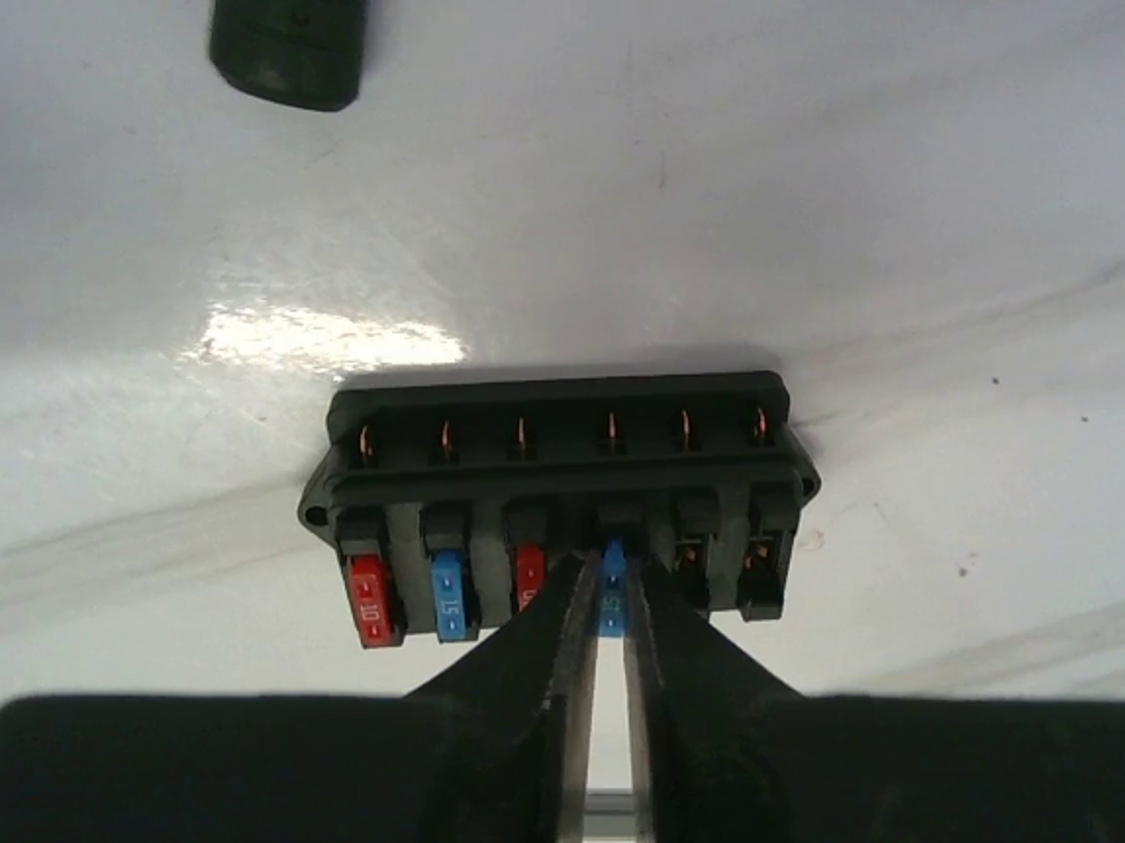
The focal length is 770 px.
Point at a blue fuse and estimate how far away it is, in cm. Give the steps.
Location: (612, 612)
Opposite edges: (612, 540), (612, 636)
Apparent size = 636 − 540 = 96 px
Physical size ≈ 1.8 cm
Depth = focal length × physical size ÷ apparent size = 770 × 1.8 ÷ 96 = 14.4 cm
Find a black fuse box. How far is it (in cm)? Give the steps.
Location: (451, 491)
Opposite edges: (301, 520), (810, 498)
Apparent size = √((810 − 301)² + (520 − 498)²) = 509 px
Physical size ≈ 10.4 cm
Depth = focal length × physical size ÷ apparent size = 770 × 10.4 ÷ 509 = 15.7 cm
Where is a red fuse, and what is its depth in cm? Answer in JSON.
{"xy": [369, 577], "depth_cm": 14.5}
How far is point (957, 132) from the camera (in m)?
0.14
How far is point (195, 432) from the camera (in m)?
0.16
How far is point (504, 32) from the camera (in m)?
0.12
